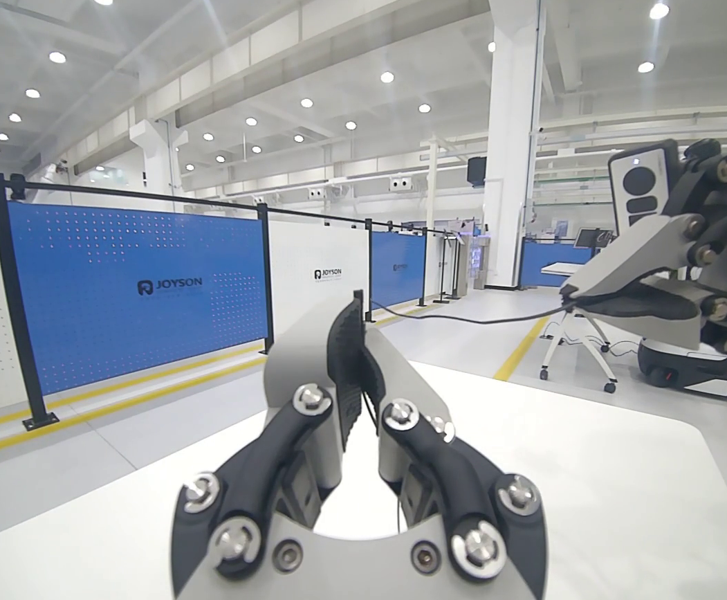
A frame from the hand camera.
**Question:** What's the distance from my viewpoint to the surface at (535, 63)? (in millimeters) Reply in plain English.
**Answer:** The distance between the lens and the surface at (535, 63) is 3633 millimeters.

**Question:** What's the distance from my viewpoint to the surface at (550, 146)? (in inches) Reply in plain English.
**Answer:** The depth of the surface at (550, 146) is 205 inches.

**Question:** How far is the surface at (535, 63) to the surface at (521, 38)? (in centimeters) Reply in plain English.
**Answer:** In the real scene, the surface at (535, 63) and the surface at (521, 38) are separated by 33 centimeters, point to point.

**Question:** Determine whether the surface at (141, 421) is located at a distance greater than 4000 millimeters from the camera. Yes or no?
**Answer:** no

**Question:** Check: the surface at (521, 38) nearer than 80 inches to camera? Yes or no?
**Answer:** no

